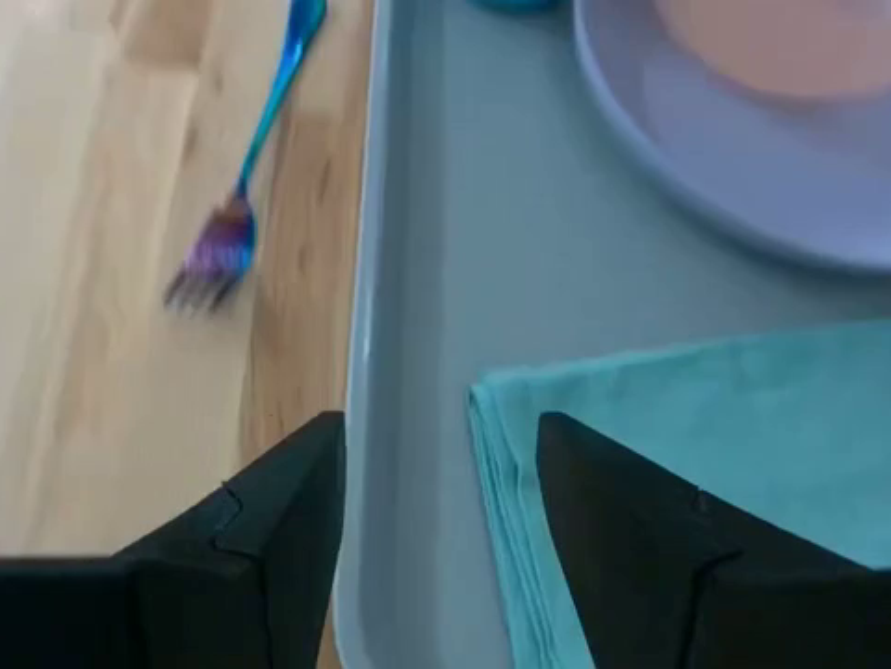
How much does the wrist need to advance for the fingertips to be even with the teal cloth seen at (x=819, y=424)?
131 millimeters
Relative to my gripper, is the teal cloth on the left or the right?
right
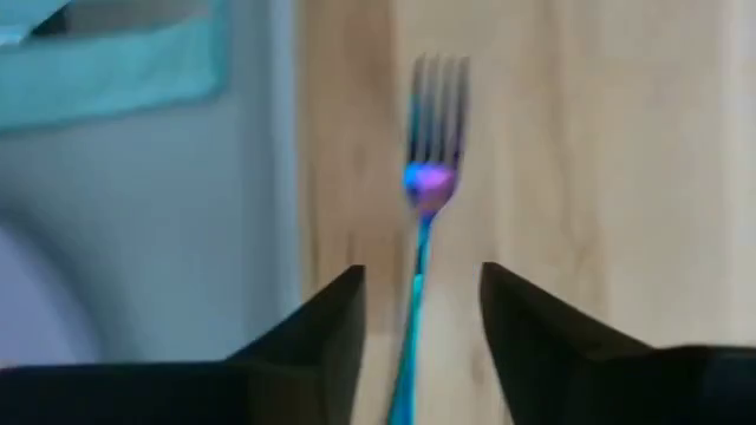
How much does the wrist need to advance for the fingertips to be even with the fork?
93 millimeters
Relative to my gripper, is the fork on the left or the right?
right
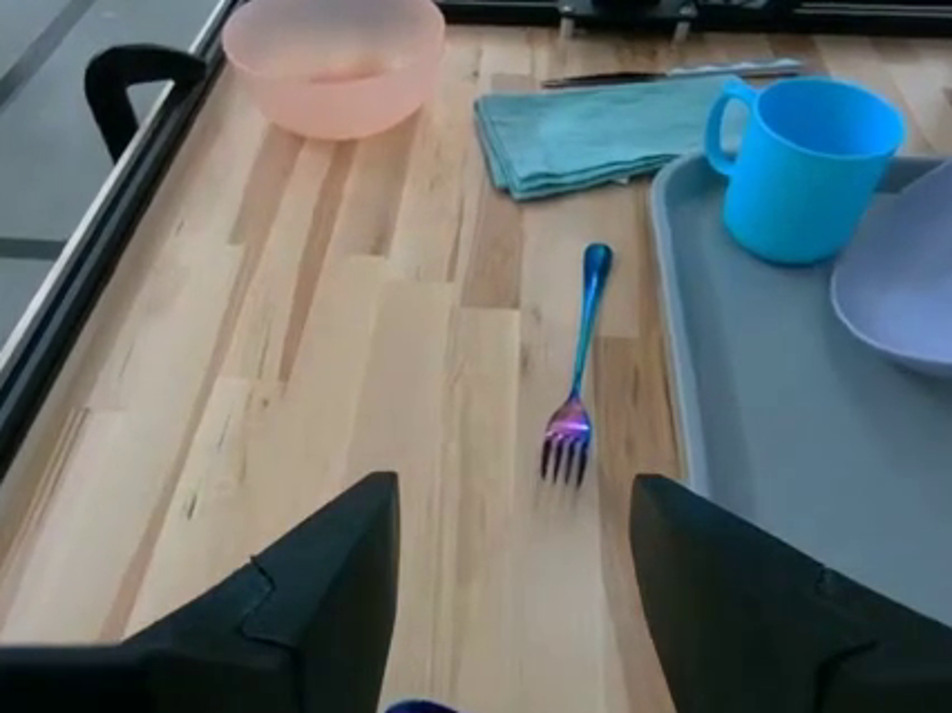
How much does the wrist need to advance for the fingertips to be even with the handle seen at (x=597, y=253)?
394 millimeters
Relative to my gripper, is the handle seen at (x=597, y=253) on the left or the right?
right
